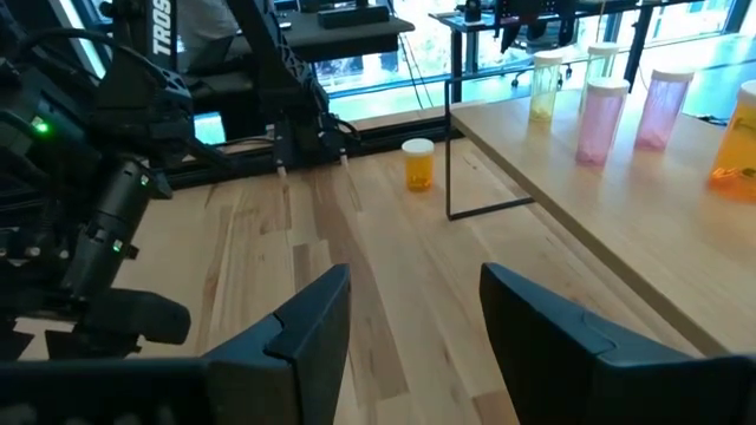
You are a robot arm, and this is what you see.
**To push the wider orange bottle at 734,170 off the farther of the photo's left and right edges, which side of it do I poke, right or left?**
right

**If the image is rotated 180 degrees, which side of the wide white cap at 610,87 does the wider orange bottle at 734,170 end up on: left or right?**
left

**If a pan meant to centre the wide white cap at 610,87 went the right way but far too far, which edge of the view would the wide white cap at 610,87 drift toward, right or left?**
left

**If the gripper ignored the item closer to the image's bottom edge, which of the wider orange bottle at 734,170 or the wide white cap at 610,87 would it pick?**
the wide white cap

